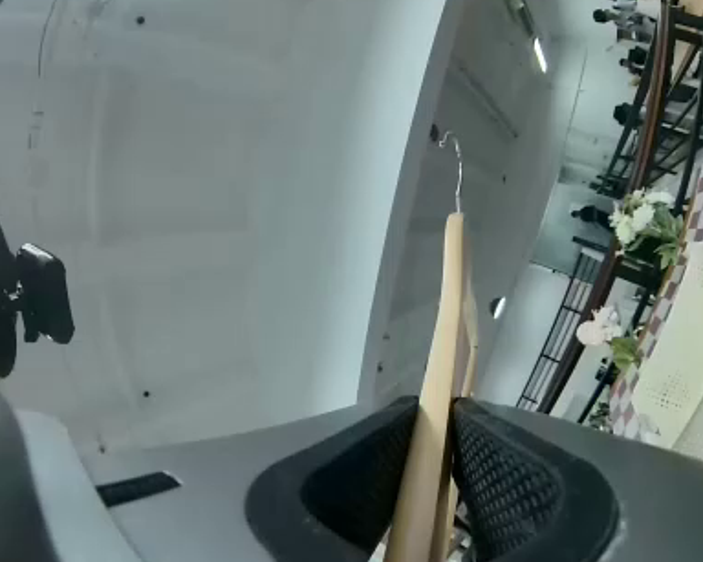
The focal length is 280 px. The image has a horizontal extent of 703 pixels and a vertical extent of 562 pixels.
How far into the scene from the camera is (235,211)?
7.888ft

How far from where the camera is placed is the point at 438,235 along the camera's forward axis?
4.221 metres

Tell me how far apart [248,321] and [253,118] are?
6.048ft

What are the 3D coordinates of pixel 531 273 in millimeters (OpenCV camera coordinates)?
(3715, -117, 4922)

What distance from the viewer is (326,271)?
2059mm

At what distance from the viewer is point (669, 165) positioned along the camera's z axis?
172.5 cm

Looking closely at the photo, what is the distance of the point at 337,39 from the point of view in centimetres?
165.8

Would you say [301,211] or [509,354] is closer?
[301,211]

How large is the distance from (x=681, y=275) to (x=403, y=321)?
3674mm

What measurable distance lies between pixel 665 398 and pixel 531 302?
557.6cm

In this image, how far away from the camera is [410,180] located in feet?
5.125

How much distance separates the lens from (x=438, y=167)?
3493 mm

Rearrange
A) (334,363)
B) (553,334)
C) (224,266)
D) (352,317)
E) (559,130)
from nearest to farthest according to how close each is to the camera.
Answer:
(352,317) < (334,363) < (224,266) < (559,130) < (553,334)

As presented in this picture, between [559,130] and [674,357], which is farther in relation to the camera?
[559,130]

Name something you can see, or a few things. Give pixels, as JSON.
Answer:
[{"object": "hanger", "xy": [440, 385]}]

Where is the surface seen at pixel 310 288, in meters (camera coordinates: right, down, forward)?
(-0.322, 0.058, 2.222)

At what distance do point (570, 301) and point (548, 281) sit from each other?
24.45 inches

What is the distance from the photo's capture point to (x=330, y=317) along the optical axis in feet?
6.968
